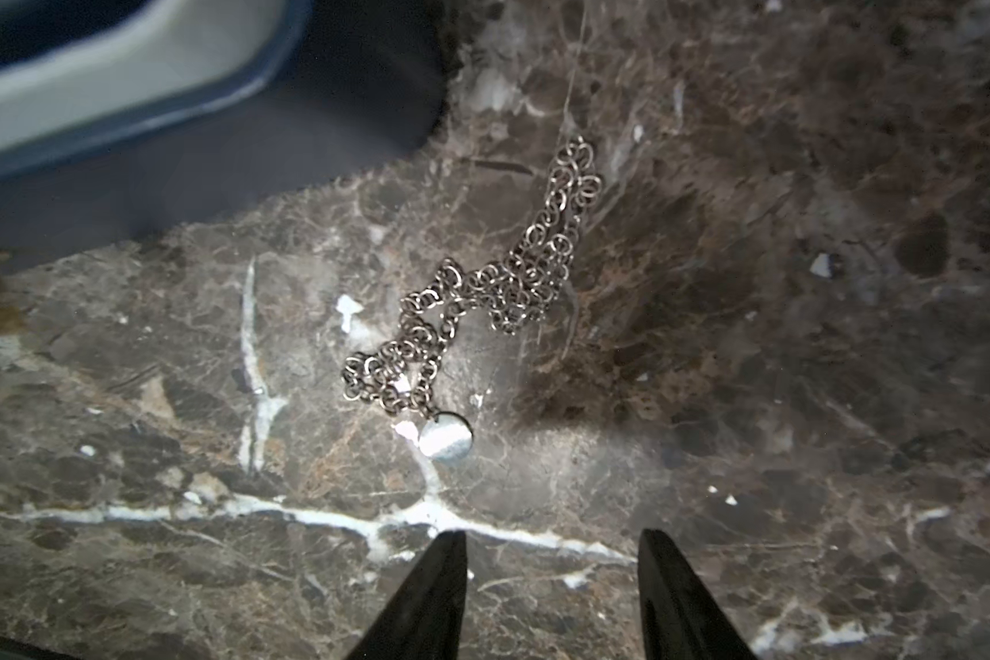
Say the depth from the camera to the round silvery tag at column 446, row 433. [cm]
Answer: 13.3 cm
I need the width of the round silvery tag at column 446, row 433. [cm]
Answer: 1.8 cm
